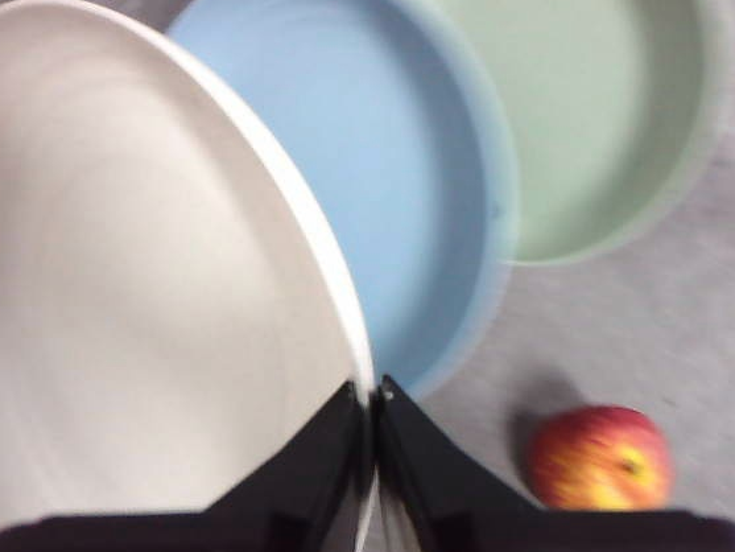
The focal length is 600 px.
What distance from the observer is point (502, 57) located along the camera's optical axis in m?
0.343

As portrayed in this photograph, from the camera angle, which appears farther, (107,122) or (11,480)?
(11,480)

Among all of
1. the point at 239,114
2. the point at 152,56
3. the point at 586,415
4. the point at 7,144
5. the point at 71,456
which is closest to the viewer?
the point at 239,114

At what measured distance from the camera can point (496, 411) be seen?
0.386 metres

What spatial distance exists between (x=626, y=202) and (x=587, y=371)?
138mm

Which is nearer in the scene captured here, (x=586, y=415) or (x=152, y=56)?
(x=152, y=56)

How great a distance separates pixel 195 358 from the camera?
0.579 ft

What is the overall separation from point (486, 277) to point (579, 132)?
15.6 centimetres

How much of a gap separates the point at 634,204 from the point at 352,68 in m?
0.171

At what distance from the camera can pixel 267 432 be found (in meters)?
0.168

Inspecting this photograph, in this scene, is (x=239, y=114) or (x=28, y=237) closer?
(x=239, y=114)

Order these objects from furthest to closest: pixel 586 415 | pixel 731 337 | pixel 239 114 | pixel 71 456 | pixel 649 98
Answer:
pixel 731 337 → pixel 586 415 → pixel 649 98 → pixel 71 456 → pixel 239 114

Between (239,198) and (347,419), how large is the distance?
7.0 cm

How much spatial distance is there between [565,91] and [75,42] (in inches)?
10.28

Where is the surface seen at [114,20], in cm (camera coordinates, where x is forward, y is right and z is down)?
(13.6, -5.7, -5.8)

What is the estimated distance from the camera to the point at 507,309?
0.412 m

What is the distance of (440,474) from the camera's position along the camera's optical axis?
0.289 feet

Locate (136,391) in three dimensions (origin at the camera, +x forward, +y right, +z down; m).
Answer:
(0.194, -0.074, 0.037)

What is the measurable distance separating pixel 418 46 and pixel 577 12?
5.47 inches

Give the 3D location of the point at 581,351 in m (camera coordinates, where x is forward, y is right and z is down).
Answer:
(0.417, 0.148, 0.053)

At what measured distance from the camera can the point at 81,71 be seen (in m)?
0.161

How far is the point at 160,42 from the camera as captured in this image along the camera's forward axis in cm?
12.8

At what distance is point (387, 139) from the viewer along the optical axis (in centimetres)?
25.6
